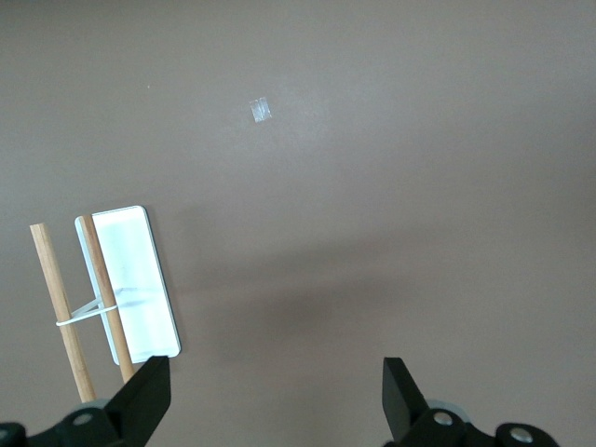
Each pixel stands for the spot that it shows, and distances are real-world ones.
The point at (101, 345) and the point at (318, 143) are 18.1 inches apart.
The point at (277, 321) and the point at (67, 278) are 13.0 inches apart.
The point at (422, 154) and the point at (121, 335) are 18.5 inches apart.
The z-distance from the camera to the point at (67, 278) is 21.6 inches.
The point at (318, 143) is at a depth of 20.3 inches.
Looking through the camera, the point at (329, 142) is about 20.3 inches away.
